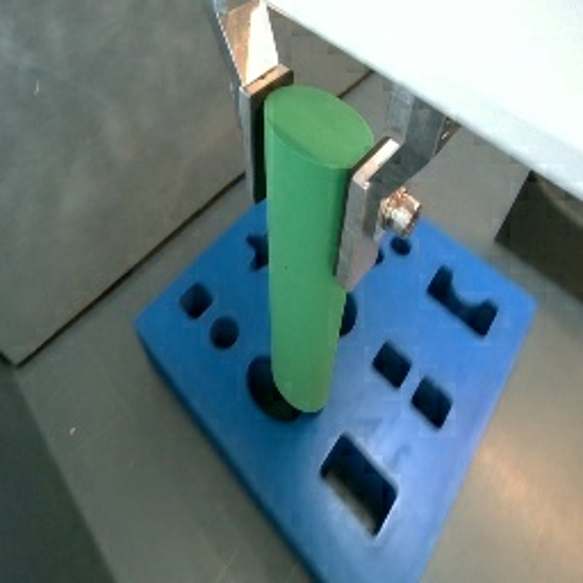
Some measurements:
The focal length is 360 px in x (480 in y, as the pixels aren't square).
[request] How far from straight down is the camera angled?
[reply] Roughly 37°.
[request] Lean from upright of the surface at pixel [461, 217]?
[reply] Roughly 90°.
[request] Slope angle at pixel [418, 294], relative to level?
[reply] Roughly 1°.
